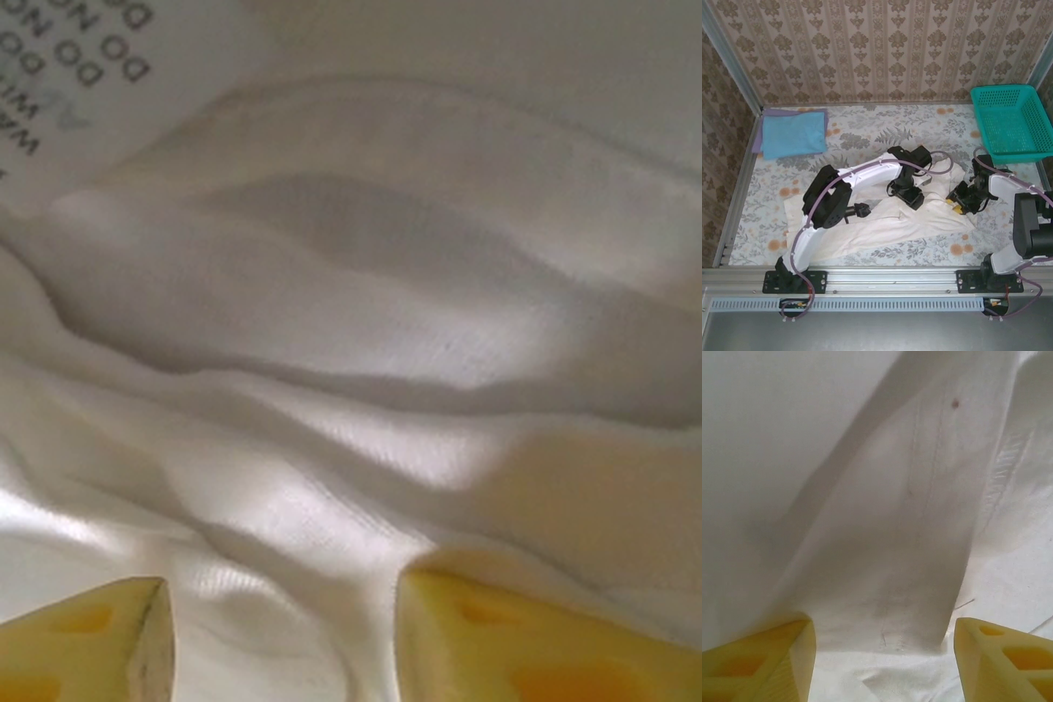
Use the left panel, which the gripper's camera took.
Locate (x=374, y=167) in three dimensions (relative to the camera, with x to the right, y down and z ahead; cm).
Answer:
(0.2, -1.5, 6.6)

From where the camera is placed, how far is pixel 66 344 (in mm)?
87

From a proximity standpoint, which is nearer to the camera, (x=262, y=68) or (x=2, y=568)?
(x=262, y=68)

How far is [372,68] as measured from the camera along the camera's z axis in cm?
6.1

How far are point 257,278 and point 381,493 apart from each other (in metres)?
0.03

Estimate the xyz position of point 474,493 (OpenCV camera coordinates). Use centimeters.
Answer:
(1.2, 1.4, 8.4)

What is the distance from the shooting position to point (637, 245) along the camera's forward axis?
0.06 metres

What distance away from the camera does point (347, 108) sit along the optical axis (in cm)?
6.4

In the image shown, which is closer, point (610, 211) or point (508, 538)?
point (610, 211)

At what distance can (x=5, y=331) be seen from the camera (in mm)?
88

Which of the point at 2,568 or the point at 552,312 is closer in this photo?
the point at 552,312

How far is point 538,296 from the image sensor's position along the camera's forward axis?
0.07m

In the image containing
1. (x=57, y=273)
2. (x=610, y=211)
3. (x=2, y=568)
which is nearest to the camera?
(x=610, y=211)

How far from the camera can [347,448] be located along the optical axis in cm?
8.5

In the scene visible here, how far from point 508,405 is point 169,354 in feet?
0.11

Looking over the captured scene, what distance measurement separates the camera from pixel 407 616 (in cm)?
8.9

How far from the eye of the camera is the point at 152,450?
0.294ft

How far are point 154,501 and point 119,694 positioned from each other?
0.03 meters

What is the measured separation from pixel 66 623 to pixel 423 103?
2.22 inches

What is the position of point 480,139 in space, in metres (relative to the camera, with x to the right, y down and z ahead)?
(0.009, -0.016, 0.062)

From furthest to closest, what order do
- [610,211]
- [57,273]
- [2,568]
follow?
1. [2,568]
2. [57,273]
3. [610,211]
